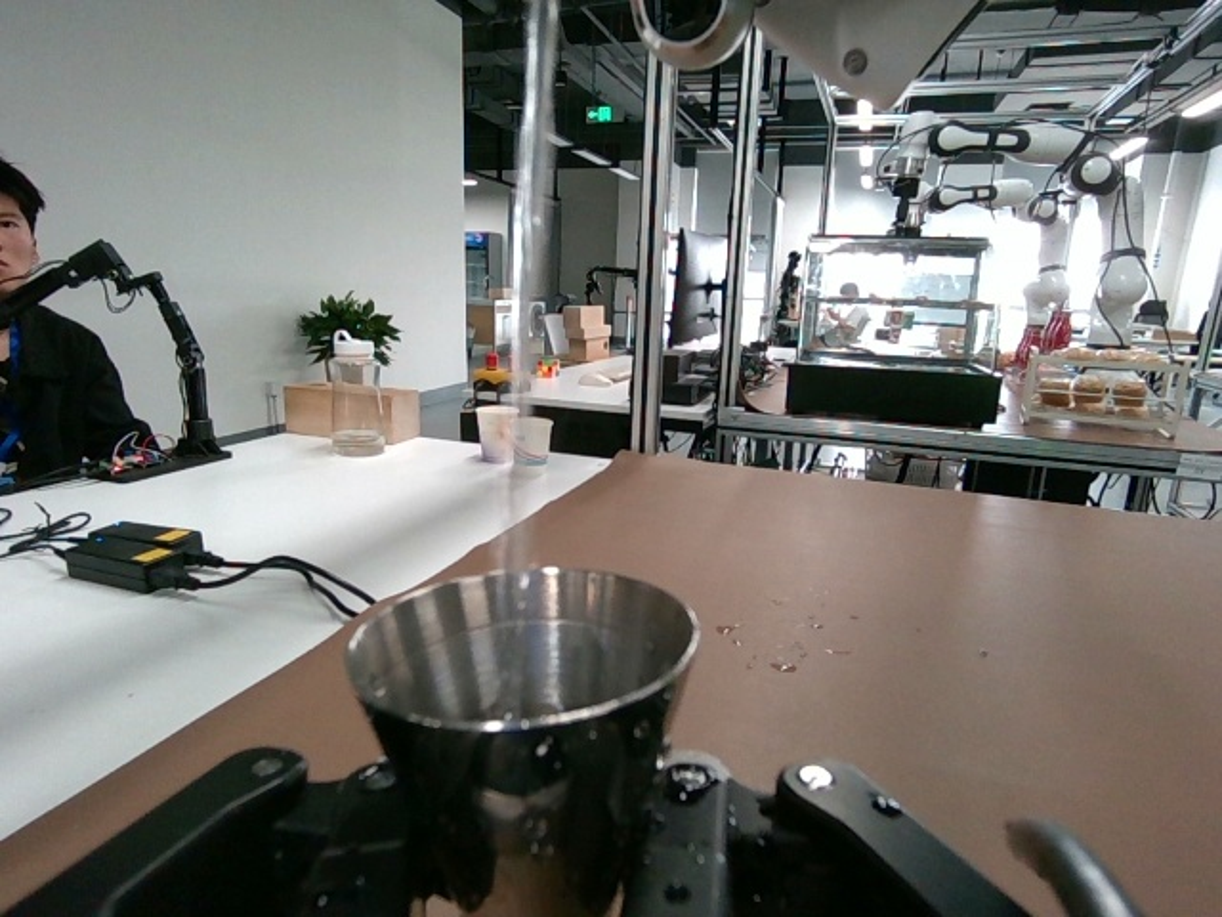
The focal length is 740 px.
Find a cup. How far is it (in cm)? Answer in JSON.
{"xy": [531, 447], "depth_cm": 119.9}
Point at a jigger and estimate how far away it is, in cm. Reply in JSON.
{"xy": [520, 692], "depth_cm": 13.5}
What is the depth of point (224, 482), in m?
1.07
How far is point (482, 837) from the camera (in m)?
0.09
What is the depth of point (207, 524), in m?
0.89
